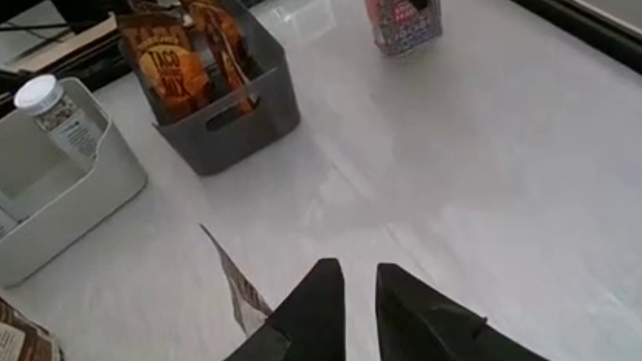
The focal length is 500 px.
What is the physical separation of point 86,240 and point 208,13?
26.7cm

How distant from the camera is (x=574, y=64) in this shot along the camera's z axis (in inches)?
18.82

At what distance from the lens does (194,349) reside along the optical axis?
38.7cm

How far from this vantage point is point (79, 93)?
0.520m

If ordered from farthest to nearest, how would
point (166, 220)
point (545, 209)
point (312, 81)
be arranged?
point (312, 81) > point (166, 220) > point (545, 209)

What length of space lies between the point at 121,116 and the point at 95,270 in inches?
8.74

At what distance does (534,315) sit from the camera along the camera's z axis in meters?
0.339

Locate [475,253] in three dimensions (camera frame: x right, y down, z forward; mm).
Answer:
(116, 55, 379)

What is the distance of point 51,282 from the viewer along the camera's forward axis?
46.9 centimetres

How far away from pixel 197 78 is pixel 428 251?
0.927 ft

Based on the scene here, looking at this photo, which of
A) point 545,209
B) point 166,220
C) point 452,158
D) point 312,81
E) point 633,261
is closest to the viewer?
point 633,261

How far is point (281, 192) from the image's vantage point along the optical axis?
0.468m

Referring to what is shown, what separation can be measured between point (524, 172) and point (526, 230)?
0.183 feet

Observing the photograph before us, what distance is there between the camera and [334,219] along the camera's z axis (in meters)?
0.433

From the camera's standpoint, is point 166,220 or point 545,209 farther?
point 166,220

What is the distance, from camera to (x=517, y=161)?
1.390 feet

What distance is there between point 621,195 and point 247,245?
300mm

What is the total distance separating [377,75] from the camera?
0.540 m

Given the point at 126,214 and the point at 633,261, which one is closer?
the point at 633,261

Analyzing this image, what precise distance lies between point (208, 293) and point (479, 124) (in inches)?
11.12

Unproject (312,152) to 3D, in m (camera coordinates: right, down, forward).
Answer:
(-0.008, -0.027, 0.492)

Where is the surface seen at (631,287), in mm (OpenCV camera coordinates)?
(208, 72, 334)

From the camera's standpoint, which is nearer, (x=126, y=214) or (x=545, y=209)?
(x=545, y=209)
